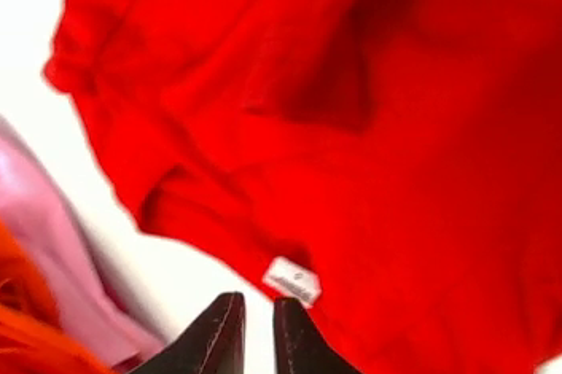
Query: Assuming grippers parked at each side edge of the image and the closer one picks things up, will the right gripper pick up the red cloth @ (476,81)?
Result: Yes.
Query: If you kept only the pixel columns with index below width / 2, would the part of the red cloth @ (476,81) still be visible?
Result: No.
